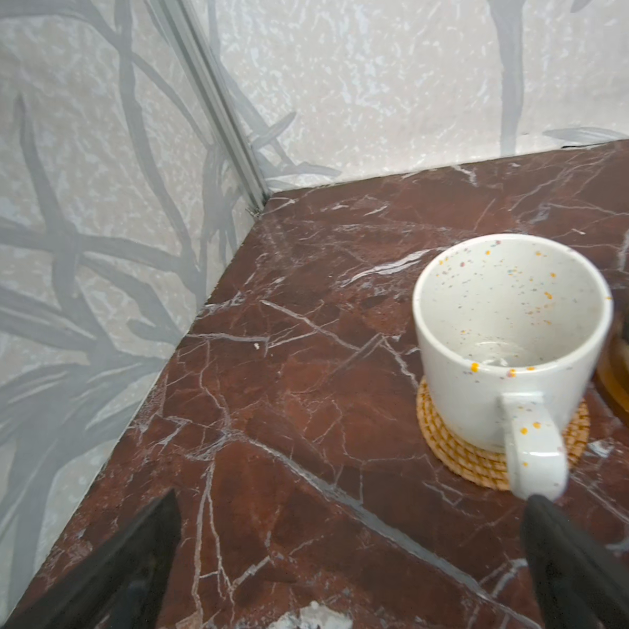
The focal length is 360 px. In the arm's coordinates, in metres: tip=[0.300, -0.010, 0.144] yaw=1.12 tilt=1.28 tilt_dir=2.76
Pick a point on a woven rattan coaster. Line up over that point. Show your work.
Woven rattan coaster: at (452, 454)
Going straight down, the gripper lands at: (411, 613)
Gap right in the picture ≈ 0.038 m
Gap up in the picture ≈ 0.073 m
Picture right, in the arm's axes = (cos(yaw), sin(yaw)) = (cos(1.12), sin(1.12)) = (0.436, 0.900)
Picture up, in the arm's axes = (-sin(yaw), cos(yaw)) = (-0.900, 0.436)
Move = gap right * picture right + gap up * picture up = 0.038 * (0.436, 0.900) + 0.073 * (-0.900, 0.436) = (-0.049, 0.066) m
Target = tip + move = (0.300, -0.010) + (-0.049, 0.066) = (0.251, 0.056) m
Distance to move = sqrt((-0.049)^2 + 0.066^2) = 0.082 m
Already lined up (within 0.02 m)? 0.082 >= 0.02, so no
